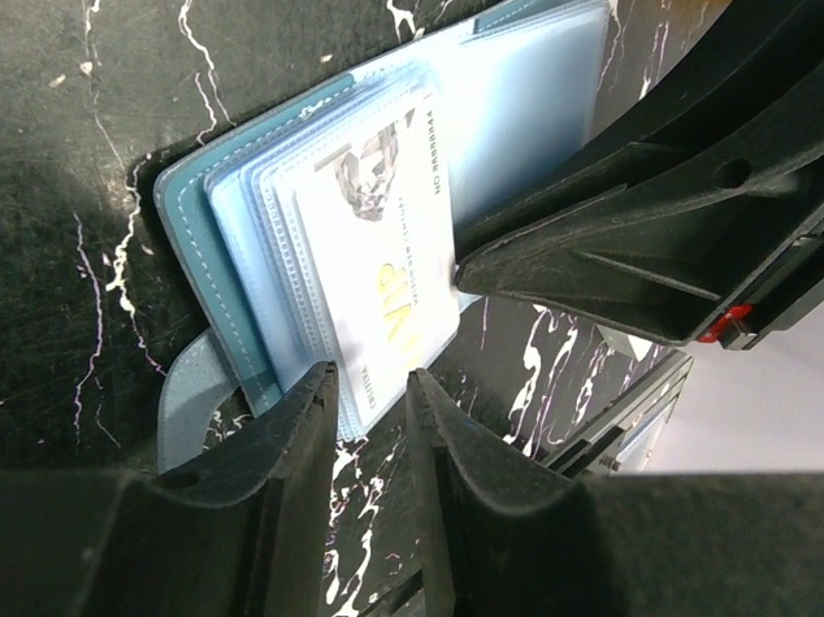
The distance from the fingertips to the blue card holder located at [528, 46] is 10.5cm.
